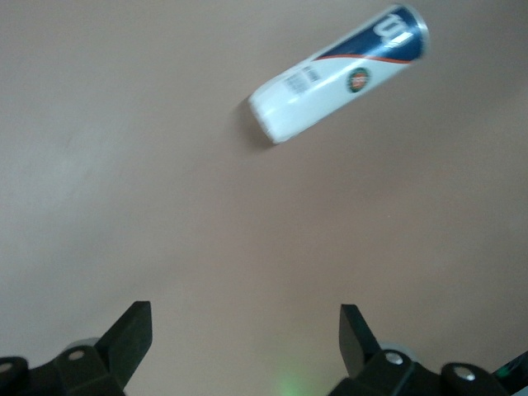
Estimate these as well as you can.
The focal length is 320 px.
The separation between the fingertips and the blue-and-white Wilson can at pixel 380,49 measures 34.1 cm.
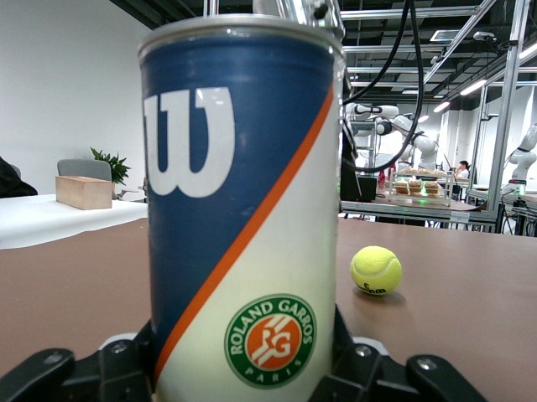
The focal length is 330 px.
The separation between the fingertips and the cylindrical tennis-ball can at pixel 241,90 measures 12.2 cm.
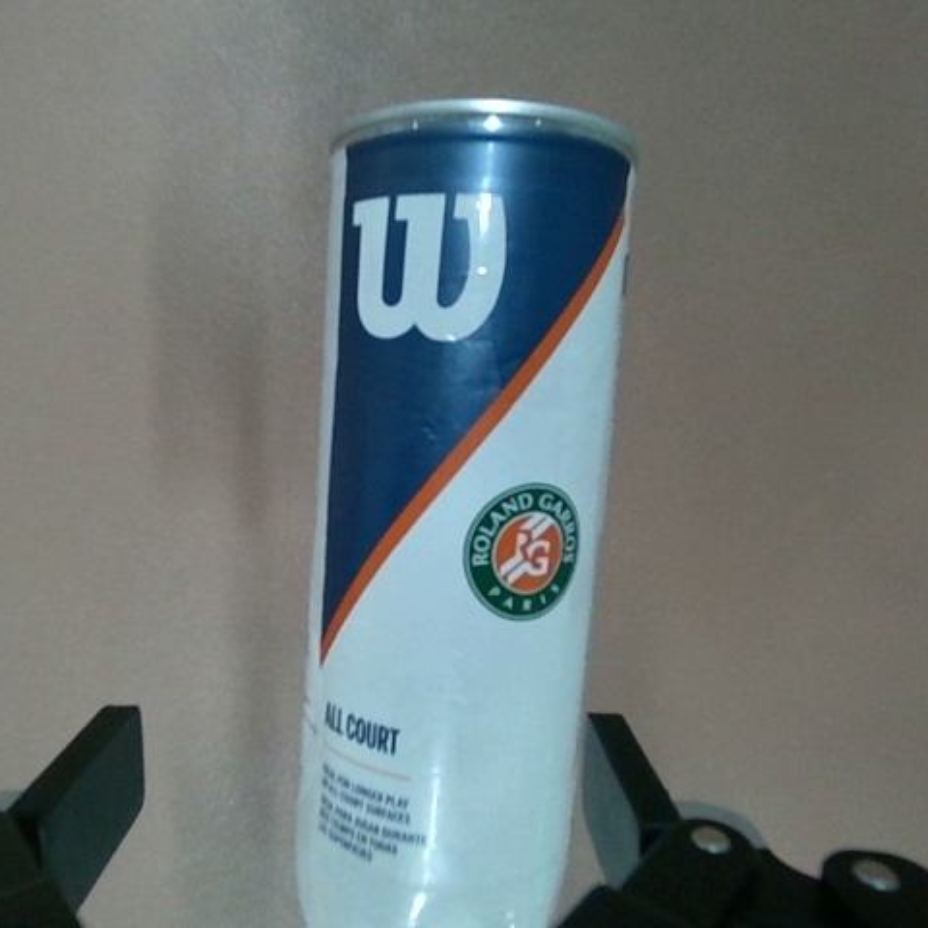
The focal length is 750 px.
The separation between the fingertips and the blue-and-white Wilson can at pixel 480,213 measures 11.8 cm.
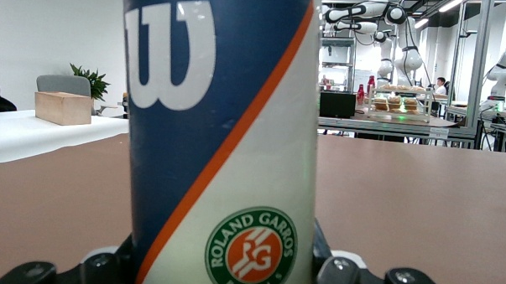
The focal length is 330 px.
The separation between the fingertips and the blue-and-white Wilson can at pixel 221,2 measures 12.4 cm.
